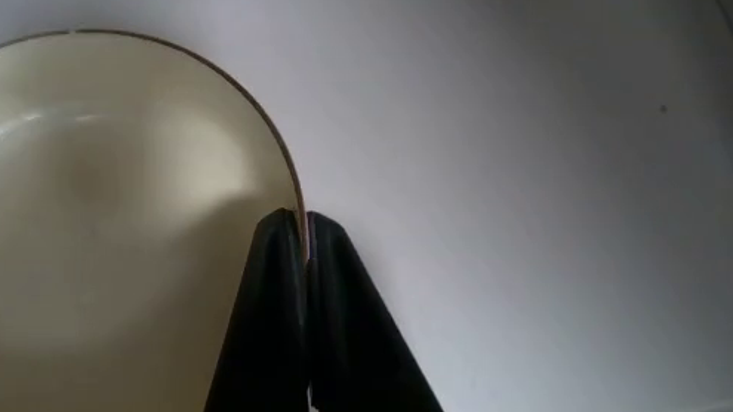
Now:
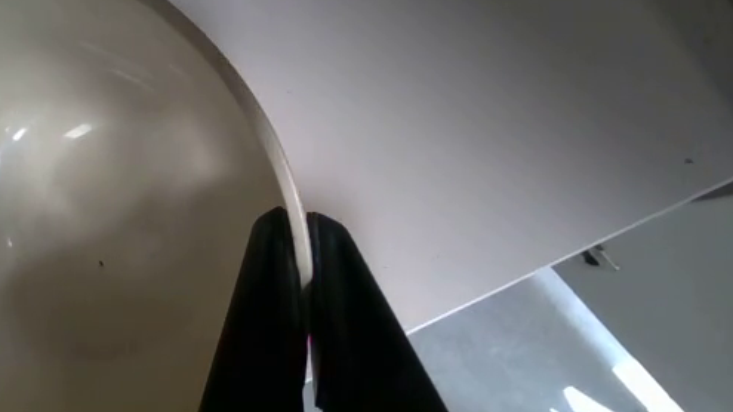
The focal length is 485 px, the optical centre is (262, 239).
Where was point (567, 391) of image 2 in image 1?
out of view
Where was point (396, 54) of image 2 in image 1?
[483, 125]
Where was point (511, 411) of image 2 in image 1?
out of view
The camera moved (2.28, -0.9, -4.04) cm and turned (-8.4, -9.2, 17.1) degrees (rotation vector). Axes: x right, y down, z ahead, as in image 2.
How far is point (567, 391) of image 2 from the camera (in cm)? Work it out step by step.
In image 1: out of view, so can't triangulate
Estimated depth ~ 49.5 cm
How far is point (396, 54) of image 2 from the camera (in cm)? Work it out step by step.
In image 1: (483, 125)
Lens distortion: small
Without the rotation = (483, 125) rotated by (8.4, 9.2, -17.1) degrees = (538, -50)
Parallax in x = 538 - 396 = 142 px
Pixels from centre = 538 - 262 = 276 px
Depth = (focal length * move right - pixels from centre * move ahead) / parallax = (485 * 2.28 - 276 * (-4.04)) / 142 = (1105.8 - (-1115.04)) / 142 = 2220.84 / 142 = 15.6 cm
